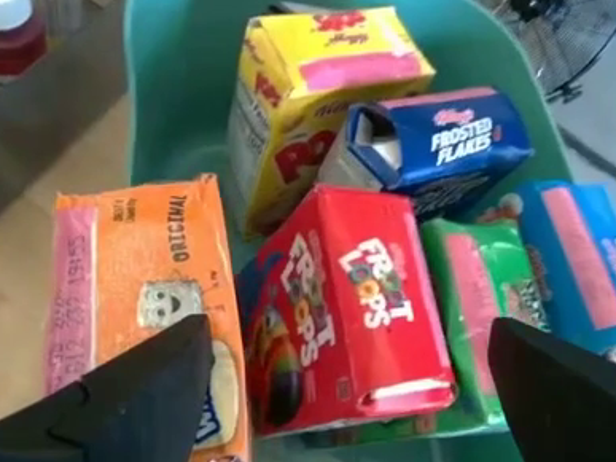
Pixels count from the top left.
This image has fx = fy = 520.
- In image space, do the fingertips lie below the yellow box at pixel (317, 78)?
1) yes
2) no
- 1
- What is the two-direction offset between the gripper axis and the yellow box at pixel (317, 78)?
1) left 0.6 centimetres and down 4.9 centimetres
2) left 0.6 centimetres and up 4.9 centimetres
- 2
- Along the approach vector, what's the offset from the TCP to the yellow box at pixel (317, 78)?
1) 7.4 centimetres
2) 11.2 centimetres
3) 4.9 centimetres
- 2
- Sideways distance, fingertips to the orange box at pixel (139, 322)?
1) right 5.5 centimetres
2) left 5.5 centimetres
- 2
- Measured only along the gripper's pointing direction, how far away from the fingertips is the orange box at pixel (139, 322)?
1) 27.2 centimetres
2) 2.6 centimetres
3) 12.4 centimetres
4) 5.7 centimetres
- 2
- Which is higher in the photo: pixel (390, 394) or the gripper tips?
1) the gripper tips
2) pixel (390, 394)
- 1
